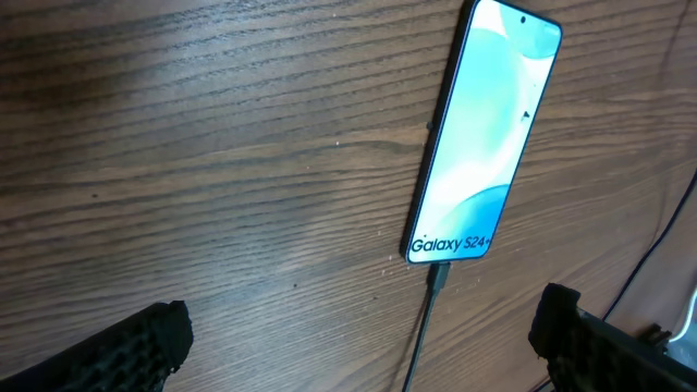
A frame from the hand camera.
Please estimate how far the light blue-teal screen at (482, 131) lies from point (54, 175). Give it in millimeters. 206
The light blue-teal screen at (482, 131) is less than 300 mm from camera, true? yes
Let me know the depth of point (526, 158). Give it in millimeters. 251
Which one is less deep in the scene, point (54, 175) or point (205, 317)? point (54, 175)
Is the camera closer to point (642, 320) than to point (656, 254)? no
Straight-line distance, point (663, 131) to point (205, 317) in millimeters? 414
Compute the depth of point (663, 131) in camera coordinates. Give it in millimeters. 327
